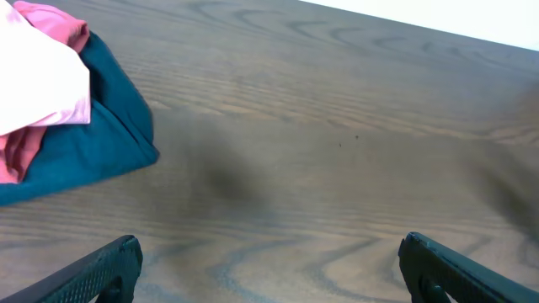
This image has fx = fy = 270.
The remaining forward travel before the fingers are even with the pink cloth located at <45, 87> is 167 mm.
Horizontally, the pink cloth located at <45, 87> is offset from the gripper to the left.
